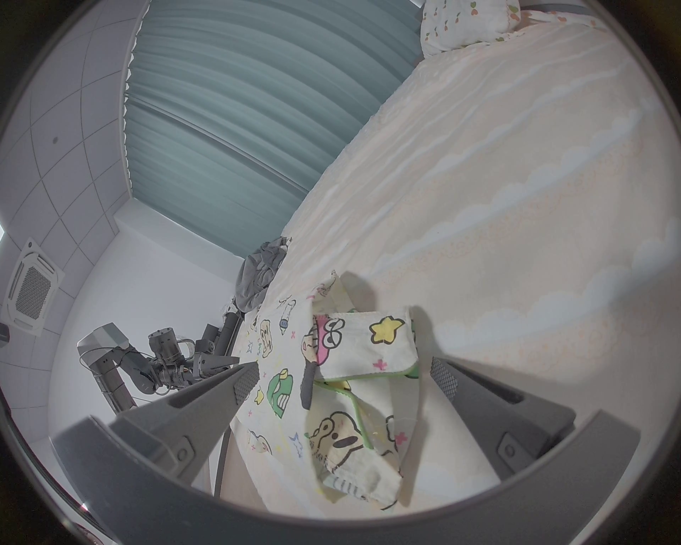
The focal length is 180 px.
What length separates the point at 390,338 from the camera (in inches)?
3.85

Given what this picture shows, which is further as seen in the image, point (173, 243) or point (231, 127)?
point (173, 243)

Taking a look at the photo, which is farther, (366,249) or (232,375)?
(366,249)

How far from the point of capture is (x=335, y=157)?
1341 mm

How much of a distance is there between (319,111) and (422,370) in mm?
1570

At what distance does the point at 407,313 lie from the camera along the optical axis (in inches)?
4.07

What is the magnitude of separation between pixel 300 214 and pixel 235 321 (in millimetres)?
1992

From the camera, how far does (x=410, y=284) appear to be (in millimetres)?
131

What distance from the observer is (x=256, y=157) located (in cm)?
137.3

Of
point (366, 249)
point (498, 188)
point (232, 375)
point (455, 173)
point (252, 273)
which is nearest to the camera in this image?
point (232, 375)

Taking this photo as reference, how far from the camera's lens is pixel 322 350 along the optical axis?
10.6 centimetres

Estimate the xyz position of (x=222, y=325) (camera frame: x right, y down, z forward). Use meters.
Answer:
(-1.674, 0.743, 2.274)

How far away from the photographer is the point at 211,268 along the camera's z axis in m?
2.29

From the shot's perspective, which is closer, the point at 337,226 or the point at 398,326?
the point at 398,326

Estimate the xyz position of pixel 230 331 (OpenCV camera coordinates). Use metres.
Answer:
(-1.479, 0.789, 2.189)

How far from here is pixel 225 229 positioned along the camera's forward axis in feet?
7.03

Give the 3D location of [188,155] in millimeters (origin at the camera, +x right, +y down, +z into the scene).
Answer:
(-1527, -1182, 1312)

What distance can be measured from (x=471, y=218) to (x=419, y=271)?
53 millimetres

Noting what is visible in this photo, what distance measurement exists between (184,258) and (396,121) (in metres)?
2.93

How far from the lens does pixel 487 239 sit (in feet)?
0.30

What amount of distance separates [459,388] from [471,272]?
0.214 feet

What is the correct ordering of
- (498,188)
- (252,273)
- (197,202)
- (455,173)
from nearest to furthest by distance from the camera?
(498,188) → (455,173) → (252,273) → (197,202)

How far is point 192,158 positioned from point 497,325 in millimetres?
2331
